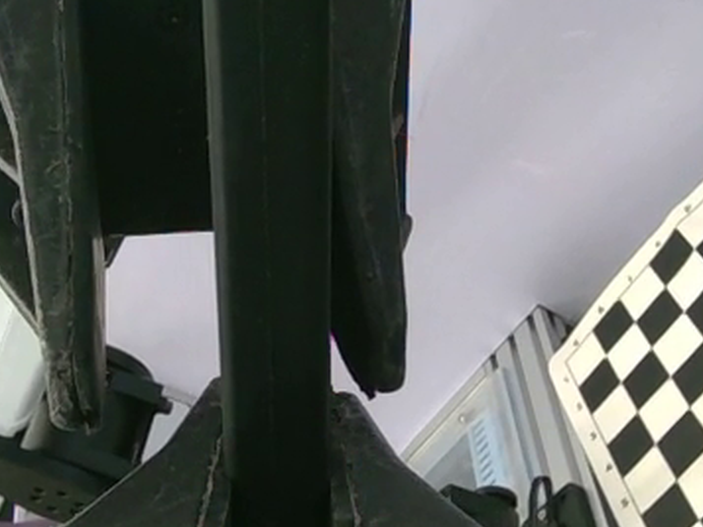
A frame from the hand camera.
**Along the viewing direction, how far away is the point at 215,404?
(a) 27.1 centimeters
(b) 12.4 centimeters
(c) 129.2 centimeters
(d) 59.2 centimeters**
(b)

**Along the viewing direction, how far away is the point at 680,351?
(a) 64.2 centimeters
(b) 222.3 centimeters
(c) 119.4 centimeters
(d) 34.5 centimeters**
(a)

**what is distance of the point at 548,38 to the camera
(a) 99.3 centimeters
(b) 143.2 centimeters
(c) 68.8 centimeters**
(c)

**Let me know the depth of the point at 62,213.
(a) 7.1 centimeters
(b) 4.4 centimeters
(c) 11.3 centimeters**
(c)

**What's the depth of the point at 583,118 in this frame?
(a) 142.9 centimeters
(b) 37.1 centimeters
(c) 72.9 centimeters**
(c)

